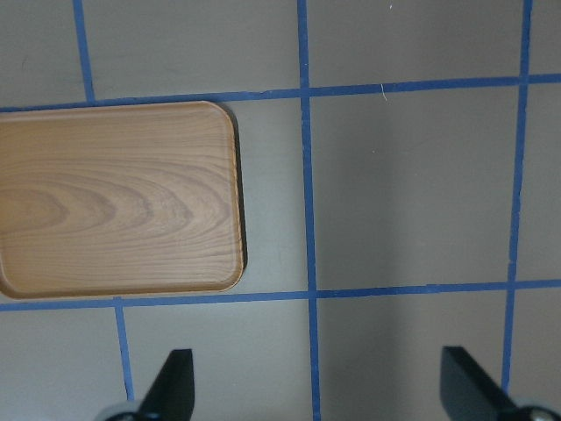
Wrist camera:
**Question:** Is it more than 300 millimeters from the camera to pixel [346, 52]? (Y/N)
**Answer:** Y

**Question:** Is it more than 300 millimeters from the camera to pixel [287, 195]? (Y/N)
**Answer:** Y

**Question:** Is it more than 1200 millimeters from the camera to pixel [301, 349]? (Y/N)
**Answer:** N

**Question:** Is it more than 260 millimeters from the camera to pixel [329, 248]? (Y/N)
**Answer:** Y

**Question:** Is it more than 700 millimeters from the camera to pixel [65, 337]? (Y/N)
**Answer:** N

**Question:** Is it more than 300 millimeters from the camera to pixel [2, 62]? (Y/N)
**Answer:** Y

